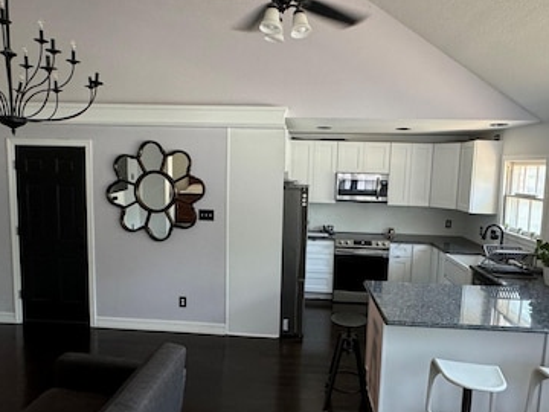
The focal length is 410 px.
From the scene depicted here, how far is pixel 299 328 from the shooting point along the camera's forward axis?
174 inches

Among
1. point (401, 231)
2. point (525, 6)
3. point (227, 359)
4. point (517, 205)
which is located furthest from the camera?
point (401, 231)

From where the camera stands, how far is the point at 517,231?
4580mm

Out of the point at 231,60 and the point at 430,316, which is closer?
the point at 430,316

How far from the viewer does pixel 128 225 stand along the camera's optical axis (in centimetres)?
446

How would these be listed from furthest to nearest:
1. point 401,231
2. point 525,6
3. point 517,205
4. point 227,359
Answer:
1. point 401,231
2. point 517,205
3. point 227,359
4. point 525,6

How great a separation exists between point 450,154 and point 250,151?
2.80 meters

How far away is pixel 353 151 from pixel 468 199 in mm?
1606

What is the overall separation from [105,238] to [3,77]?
194cm

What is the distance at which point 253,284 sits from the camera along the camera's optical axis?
4390 millimetres

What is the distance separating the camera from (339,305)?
5.46 metres

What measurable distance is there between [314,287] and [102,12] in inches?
157

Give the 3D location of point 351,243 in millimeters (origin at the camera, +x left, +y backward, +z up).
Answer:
(-1029, -5439, -499)

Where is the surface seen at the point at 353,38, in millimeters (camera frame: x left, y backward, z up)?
(-749, -3893, 1582)

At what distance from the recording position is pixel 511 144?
4.70 meters

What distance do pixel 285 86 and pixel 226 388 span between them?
9.33 feet

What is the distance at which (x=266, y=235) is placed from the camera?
4.32m

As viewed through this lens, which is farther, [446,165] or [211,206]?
[446,165]

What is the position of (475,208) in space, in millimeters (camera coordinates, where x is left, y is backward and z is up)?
(-2465, -4987, -30)

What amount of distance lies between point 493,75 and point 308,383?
3.15 m

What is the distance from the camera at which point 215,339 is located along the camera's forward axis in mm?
4356

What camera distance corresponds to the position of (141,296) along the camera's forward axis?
454 cm
